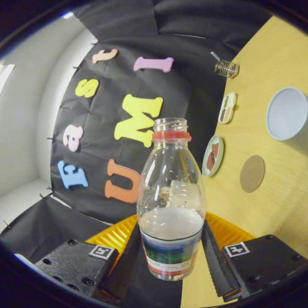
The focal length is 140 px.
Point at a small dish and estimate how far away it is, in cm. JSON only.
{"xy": [212, 156], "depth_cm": 55.8}
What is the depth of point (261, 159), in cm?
26.4
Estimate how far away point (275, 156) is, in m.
0.217
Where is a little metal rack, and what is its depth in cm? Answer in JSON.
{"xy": [225, 68], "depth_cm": 46.7}
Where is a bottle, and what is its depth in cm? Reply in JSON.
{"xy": [171, 200], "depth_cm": 9.5}
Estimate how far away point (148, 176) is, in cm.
10.2
